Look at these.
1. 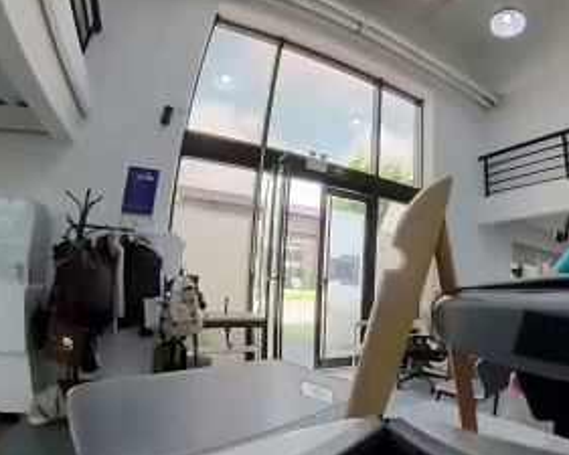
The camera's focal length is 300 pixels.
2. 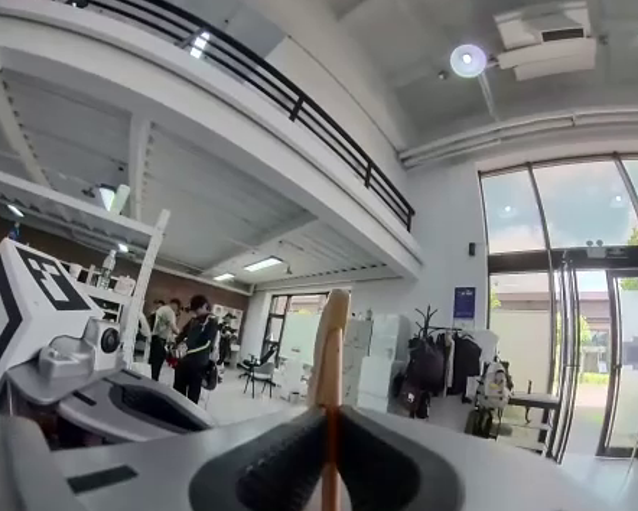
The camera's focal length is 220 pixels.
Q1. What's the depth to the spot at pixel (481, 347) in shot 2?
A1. 2.15 m

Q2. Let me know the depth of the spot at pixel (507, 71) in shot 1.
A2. 4.54 m

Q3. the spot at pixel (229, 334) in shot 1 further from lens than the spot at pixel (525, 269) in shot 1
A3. No

